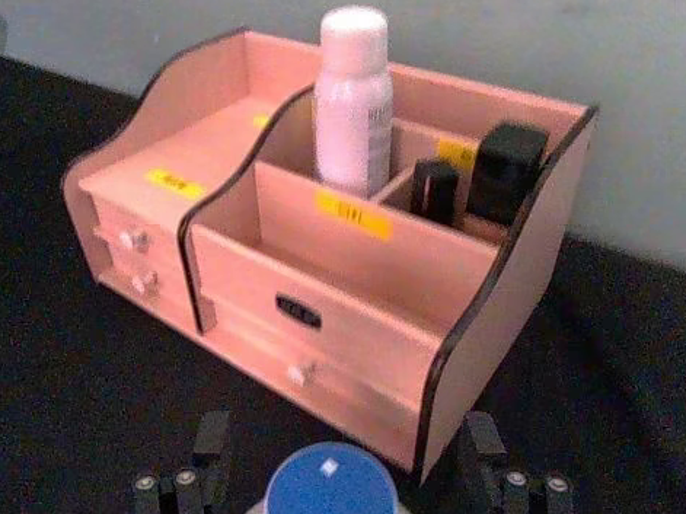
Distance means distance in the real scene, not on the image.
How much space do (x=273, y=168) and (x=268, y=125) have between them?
0.029 metres

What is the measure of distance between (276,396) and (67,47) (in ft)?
2.002

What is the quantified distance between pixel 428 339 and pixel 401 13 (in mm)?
306

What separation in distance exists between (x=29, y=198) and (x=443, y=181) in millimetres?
398

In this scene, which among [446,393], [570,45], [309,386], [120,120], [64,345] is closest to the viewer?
[446,393]

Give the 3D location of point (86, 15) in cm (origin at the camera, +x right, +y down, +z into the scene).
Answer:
(-30.8, -29.1, 66.7)

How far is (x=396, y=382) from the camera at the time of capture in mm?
283

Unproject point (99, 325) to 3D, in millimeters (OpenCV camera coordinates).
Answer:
(-166, 47, 386)

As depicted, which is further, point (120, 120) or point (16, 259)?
point (120, 120)

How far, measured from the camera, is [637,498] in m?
0.290

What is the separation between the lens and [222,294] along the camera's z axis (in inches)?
13.32

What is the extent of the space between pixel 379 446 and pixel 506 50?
300 mm

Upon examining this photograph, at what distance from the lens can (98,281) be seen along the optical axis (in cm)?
41.9

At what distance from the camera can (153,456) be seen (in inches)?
12.18

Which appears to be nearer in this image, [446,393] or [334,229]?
[446,393]

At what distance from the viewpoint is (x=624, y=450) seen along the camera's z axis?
1.017ft

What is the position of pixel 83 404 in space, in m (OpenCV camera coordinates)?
(-0.154, 0.088, 0.335)

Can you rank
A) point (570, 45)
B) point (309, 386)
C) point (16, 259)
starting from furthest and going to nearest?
point (16, 259) > point (570, 45) > point (309, 386)

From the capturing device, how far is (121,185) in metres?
0.369

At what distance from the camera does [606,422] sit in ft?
1.061

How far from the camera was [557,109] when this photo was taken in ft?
1.104

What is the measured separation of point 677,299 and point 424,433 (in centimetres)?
24.5

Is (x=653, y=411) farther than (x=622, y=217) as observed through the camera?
No
